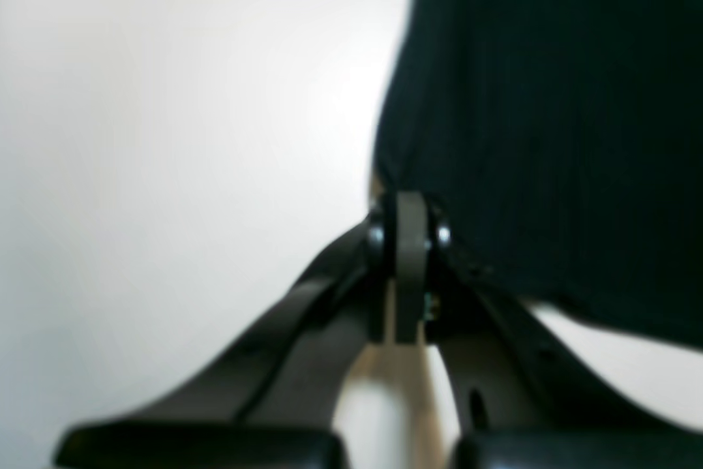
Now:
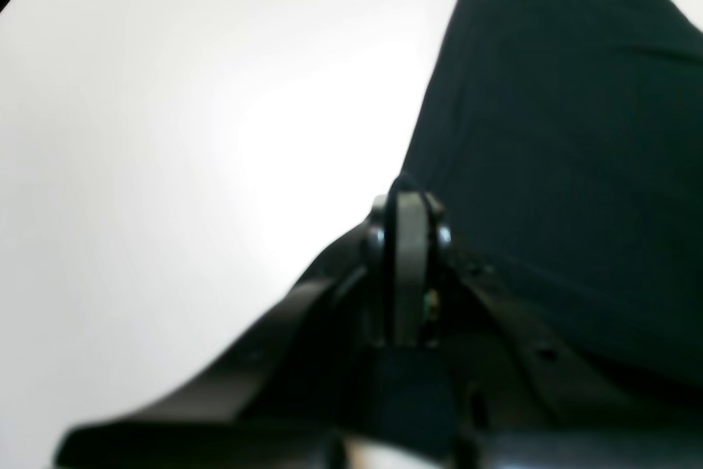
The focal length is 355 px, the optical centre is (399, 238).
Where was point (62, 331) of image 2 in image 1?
out of view
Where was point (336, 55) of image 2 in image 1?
out of view
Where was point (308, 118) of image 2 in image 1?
out of view
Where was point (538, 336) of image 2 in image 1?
on the gripper
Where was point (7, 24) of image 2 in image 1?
out of view
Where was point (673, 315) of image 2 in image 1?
out of view
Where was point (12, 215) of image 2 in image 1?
out of view
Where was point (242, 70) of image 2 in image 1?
out of view
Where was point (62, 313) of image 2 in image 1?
out of view
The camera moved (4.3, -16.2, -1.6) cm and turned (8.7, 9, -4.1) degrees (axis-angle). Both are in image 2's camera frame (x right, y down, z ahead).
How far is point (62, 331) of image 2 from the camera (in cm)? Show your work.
In image 1: out of view, so can't triangulate
Depth by eye ≈ 16.8 cm
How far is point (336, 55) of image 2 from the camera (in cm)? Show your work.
In image 1: out of view, so can't triangulate
Depth by eye ≈ 25.2 cm
